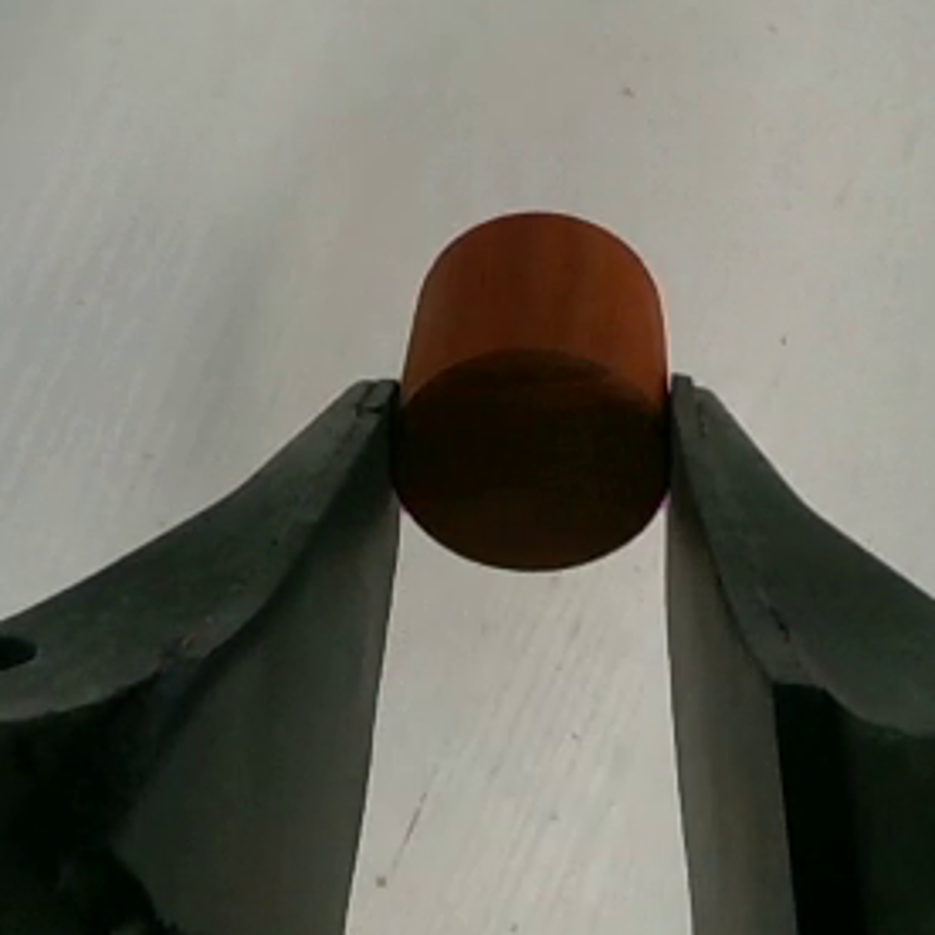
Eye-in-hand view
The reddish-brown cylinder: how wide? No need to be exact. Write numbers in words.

one inch

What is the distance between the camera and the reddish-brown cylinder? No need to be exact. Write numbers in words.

five inches

